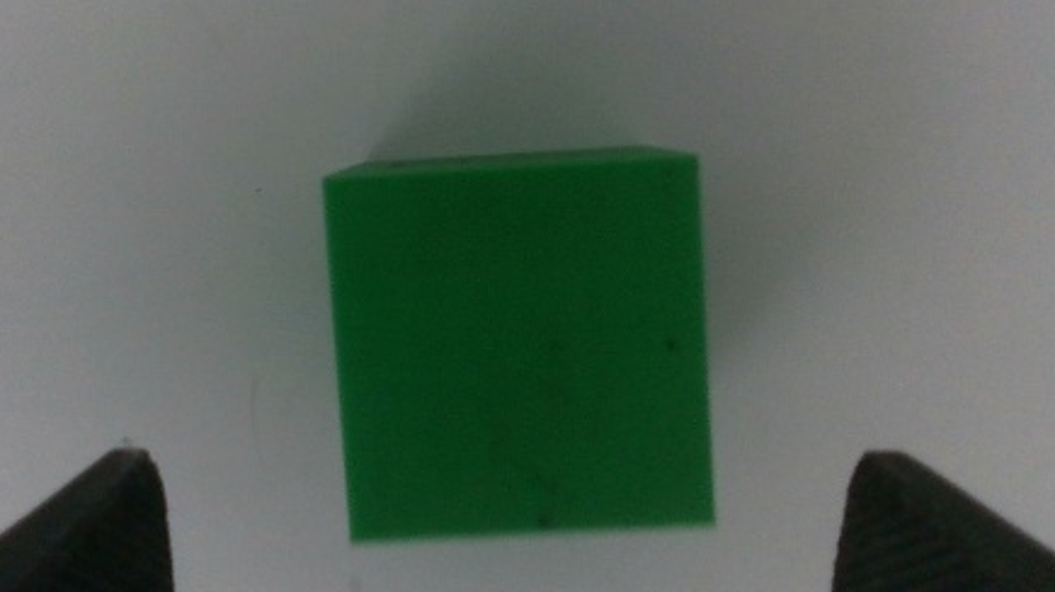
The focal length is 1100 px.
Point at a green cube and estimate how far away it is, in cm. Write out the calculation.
Position in the image: (520, 348)
Endpoints: (336, 353), (704, 335)
Size in pixels = sqrt((704 - 336)^2 + (353 - 335)^2) = 368 px
Actual size: about 5.0 cm
Depth = focal length * actual size / size in pixels = 1100 * 5.0 / 368 = 14.9 cm
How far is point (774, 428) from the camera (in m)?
0.194
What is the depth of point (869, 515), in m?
0.110
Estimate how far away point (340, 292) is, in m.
0.147
